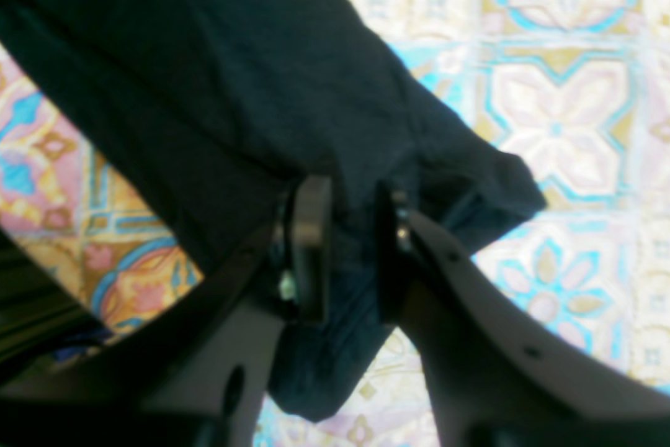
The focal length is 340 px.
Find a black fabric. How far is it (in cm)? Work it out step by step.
Pixel: (234, 95)
Edge pixels: (152, 208), (377, 36)
Span in pixels = √((377 − 152)² + (208 − 36)²) = 283 px
Physical span ≈ 12.9 cm
Distance = focal length × physical span / span in pixels = 340 × 12.9 / 283 = 15.5 cm
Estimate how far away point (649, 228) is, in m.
0.17
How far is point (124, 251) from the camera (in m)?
0.16
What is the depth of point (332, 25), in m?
0.15
